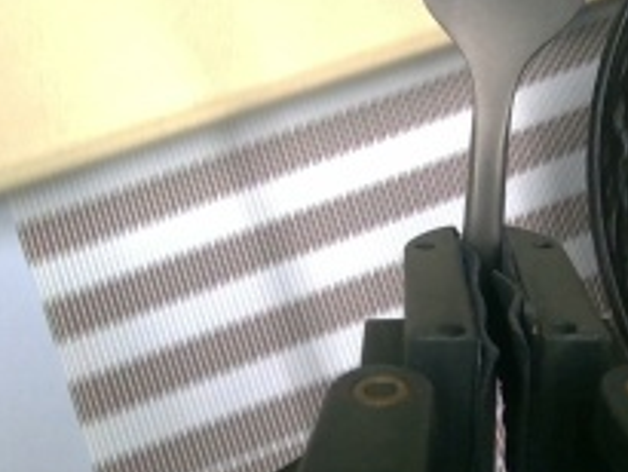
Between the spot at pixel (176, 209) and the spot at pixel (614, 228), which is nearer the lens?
The spot at pixel (614, 228)
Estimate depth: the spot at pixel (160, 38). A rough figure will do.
19 cm
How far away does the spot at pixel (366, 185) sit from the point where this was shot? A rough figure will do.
19 cm
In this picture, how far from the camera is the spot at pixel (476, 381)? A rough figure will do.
8 cm
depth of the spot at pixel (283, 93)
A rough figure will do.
19 cm
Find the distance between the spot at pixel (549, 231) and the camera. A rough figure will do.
18 cm
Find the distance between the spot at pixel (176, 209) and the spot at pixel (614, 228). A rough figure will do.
12 cm
